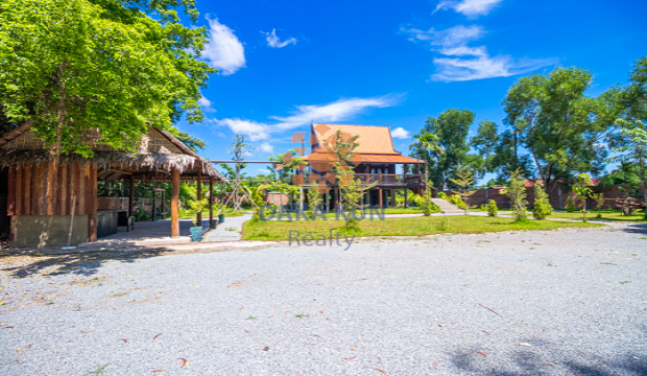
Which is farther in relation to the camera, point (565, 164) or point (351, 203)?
point (565, 164)

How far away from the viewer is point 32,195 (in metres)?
8.30

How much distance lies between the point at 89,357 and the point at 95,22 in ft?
20.7

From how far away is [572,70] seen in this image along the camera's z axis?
2812 centimetres

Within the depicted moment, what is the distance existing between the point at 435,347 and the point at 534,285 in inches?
115

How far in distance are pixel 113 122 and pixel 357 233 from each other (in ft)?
26.8

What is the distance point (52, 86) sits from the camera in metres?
6.71

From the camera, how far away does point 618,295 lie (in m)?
4.08

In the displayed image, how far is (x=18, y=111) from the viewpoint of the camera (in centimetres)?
630

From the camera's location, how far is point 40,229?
838 centimetres

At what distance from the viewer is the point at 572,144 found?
2722cm

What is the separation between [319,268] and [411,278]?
5.85ft

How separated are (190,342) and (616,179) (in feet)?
117

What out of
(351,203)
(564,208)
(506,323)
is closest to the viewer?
(506,323)

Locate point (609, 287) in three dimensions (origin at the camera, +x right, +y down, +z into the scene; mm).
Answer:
(4330, 1506, 4410)

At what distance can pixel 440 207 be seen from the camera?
81.6 ft

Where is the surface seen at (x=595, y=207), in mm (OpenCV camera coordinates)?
(23541, 1672, 25266)

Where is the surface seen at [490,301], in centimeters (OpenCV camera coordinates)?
(226, 153, 394)

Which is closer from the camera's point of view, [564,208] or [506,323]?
[506,323]

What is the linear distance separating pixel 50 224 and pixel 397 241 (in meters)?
10.4

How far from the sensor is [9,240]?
8.32m

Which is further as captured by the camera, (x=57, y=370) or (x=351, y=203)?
(x=351, y=203)

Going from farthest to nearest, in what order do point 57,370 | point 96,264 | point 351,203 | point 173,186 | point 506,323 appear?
1. point 351,203
2. point 173,186
3. point 96,264
4. point 506,323
5. point 57,370
